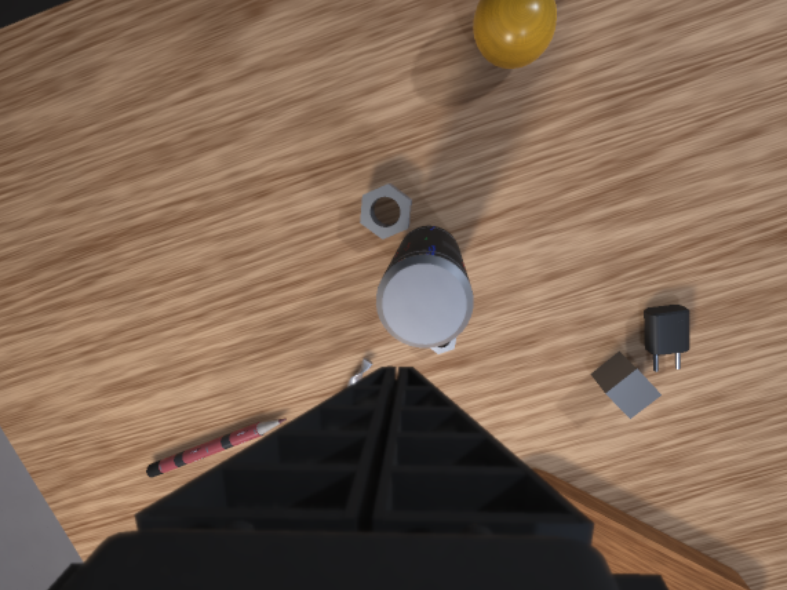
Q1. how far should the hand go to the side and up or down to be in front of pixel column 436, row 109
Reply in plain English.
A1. 1.4 cm right and 11.2 cm up, then it's aligned.

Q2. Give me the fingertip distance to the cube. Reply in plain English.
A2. Estimated at 27.3 cm.

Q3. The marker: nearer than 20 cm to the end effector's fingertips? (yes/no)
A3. No.

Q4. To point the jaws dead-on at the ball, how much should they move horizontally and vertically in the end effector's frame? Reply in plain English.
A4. The move is 6.3 cm right and 15.7 cm up.

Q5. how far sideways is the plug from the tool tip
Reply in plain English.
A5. Around 20.8 cm right.

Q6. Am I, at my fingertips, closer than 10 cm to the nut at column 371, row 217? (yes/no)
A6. No.

